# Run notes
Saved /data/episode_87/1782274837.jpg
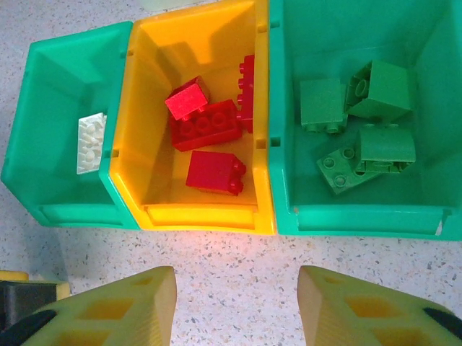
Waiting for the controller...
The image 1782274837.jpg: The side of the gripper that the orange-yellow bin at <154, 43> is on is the left.
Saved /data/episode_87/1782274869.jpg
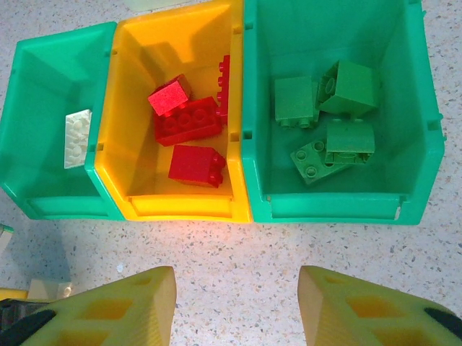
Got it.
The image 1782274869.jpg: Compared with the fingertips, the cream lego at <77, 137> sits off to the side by seventeen centimetres left.
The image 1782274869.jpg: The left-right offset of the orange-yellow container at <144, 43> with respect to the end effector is nine centimetres left.
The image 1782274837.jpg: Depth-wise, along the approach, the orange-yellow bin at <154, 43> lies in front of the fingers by twenty-one centimetres.
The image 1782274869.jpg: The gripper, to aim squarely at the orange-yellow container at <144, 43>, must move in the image up.
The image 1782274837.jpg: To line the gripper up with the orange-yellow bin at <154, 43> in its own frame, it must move seven centimetres up.
